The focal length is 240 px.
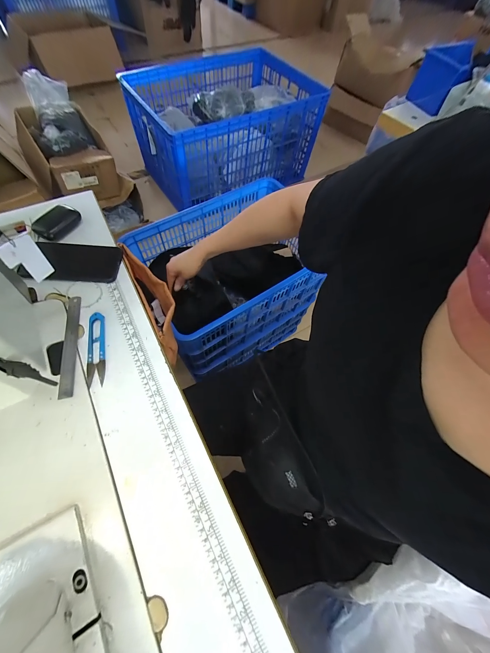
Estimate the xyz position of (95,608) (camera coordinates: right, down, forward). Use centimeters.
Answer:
(-14.6, 27.3, 23.2)

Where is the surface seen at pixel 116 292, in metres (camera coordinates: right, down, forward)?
(-0.222, -0.060, 0.407)

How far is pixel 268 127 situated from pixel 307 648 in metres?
1.871

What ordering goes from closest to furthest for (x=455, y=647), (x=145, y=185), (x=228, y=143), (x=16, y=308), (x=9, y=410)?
(x=9, y=410)
(x=16, y=308)
(x=455, y=647)
(x=228, y=143)
(x=145, y=185)

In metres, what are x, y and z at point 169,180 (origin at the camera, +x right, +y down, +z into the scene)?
(-0.450, -0.859, 1.393)

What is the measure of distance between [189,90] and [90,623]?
2.382m

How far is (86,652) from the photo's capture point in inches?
8.63

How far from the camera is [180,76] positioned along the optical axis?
1493 mm

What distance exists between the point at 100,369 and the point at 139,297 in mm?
131

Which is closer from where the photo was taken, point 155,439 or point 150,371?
point 155,439

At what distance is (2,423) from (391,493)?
44.1cm

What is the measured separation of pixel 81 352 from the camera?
35.4cm

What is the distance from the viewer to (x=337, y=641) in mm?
374

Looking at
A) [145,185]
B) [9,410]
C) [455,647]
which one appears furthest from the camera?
[145,185]

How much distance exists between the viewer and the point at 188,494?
0.960ft

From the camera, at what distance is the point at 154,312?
21.17 inches

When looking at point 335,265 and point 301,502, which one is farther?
point 301,502

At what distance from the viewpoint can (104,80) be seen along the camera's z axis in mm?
1900

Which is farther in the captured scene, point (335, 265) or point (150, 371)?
point (150, 371)

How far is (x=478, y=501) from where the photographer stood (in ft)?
0.578

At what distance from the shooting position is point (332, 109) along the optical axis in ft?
5.549

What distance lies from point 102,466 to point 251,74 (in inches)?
94.10

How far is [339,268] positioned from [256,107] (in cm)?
169.4
